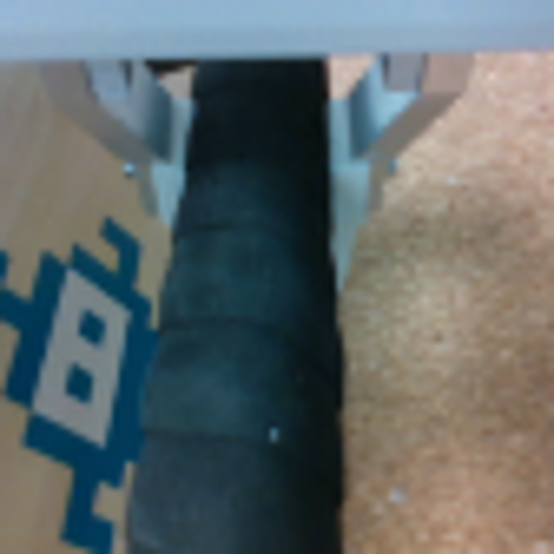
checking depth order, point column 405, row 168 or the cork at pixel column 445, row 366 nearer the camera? the cork at pixel column 445, row 366
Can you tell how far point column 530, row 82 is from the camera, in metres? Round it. about 0.30 m
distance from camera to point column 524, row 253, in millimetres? about 263 mm
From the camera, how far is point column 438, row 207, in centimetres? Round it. about 29 cm
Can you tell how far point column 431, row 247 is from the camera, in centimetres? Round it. about 28 cm
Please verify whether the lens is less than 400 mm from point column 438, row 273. yes
